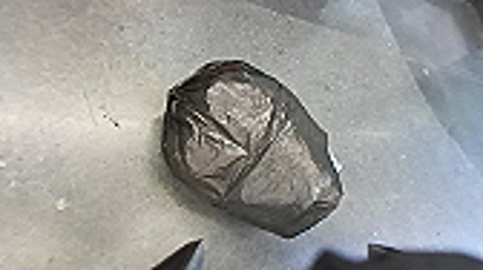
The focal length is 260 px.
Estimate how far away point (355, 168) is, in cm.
88.3
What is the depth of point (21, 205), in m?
0.448
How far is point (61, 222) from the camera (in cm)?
46.7
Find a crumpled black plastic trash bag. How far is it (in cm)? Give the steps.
Position in the image: (251, 147)
Endpoints: (171, 90), (339, 206)
Size in the image = sqrt((339 - 171)^2 + (206 - 90)^2) = 204 px
Real size ≈ 36.6 cm
Distance from the camera = focal length * real size / size in the image = 260 * 36.6 / 204 = 46.6 cm
